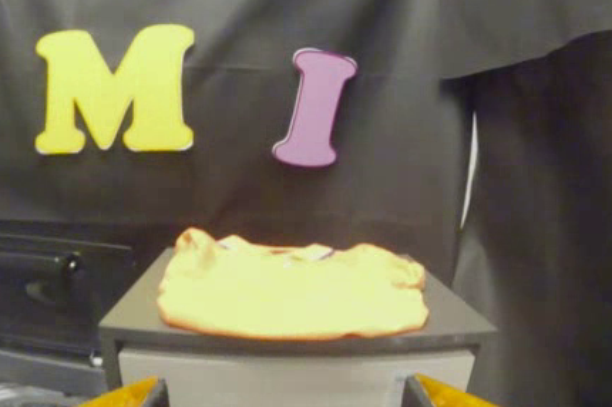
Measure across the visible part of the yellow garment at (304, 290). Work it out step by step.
Actual span: about 26.8 cm
Opposite edges: (162, 277), (423, 302)
Span in pixels = sqrt((423 - 162)^2 + (302 - 277)^2) = 262 px
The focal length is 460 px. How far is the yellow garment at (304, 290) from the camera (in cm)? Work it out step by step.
Distance from the camera = focal length * actual span / span in pixels = 460 * 26.8 / 262 = 47.1 cm
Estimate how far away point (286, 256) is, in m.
0.567
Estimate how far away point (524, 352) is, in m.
0.818
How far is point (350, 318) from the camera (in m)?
0.411
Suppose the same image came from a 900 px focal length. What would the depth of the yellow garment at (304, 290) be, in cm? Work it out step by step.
Distance from the camera = focal length * actual span / span in pixels = 900 * 26.8 / 262 = 92.1 cm
